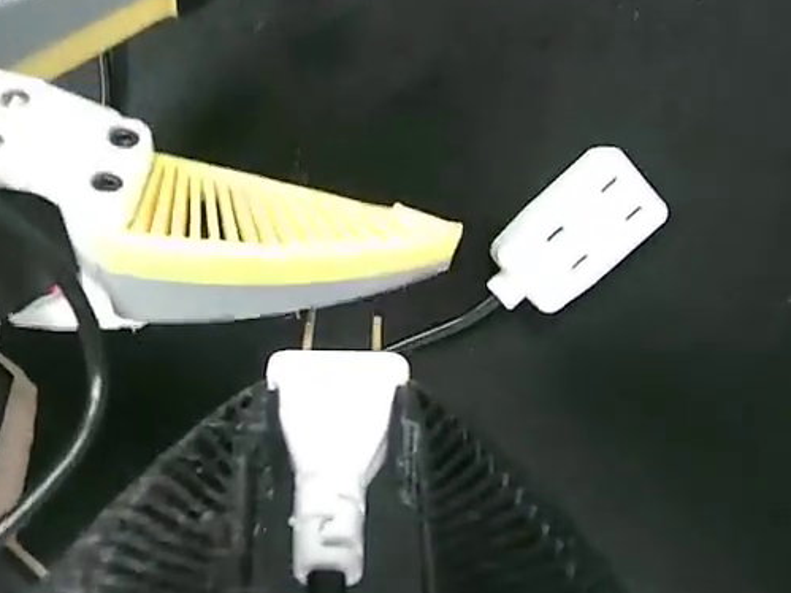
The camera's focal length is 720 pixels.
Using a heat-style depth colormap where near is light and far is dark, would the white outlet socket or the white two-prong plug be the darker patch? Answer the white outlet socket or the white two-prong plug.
The white outlet socket.

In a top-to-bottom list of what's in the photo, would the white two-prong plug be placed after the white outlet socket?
Yes.

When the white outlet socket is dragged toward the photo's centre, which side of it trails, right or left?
Right.

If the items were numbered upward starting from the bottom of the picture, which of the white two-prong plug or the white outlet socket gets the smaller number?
The white two-prong plug.

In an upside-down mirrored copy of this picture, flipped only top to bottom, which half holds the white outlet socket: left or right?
Right.

